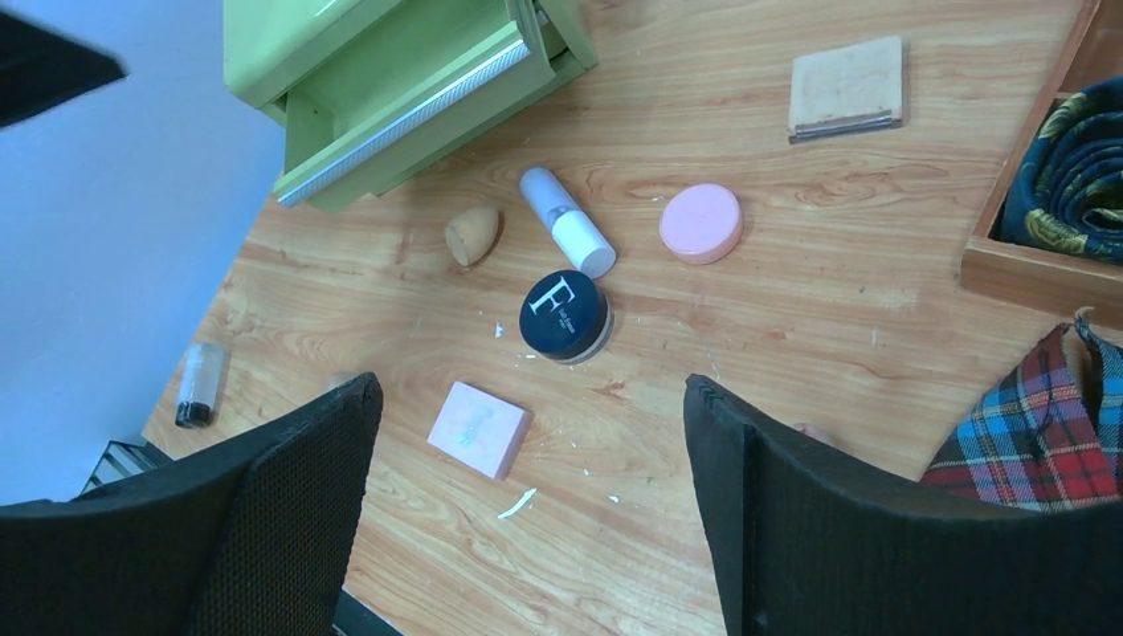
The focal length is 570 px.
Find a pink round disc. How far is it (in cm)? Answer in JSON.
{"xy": [699, 224], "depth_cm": 37.9}
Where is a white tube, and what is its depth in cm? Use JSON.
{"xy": [563, 217], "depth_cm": 42.5}
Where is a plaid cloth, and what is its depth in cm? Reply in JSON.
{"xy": [1026, 456], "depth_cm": 24.0}
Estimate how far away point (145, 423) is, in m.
0.733
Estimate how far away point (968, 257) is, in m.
0.268
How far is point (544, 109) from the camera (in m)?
0.535
